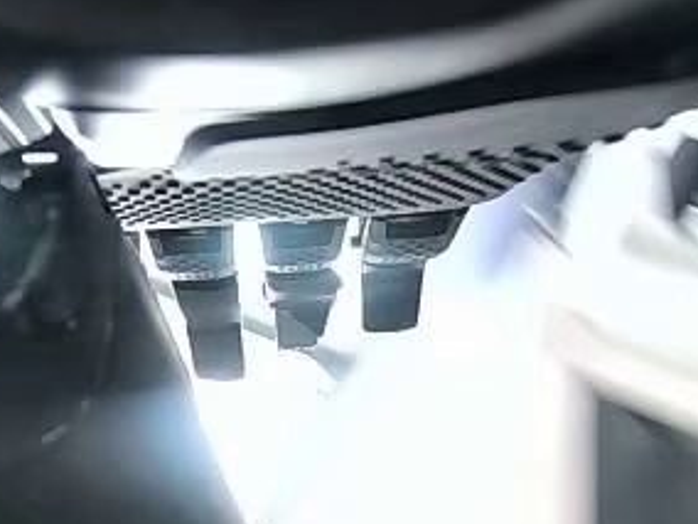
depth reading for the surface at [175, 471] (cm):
6.5
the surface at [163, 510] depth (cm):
6.4
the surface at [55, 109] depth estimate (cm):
5.6
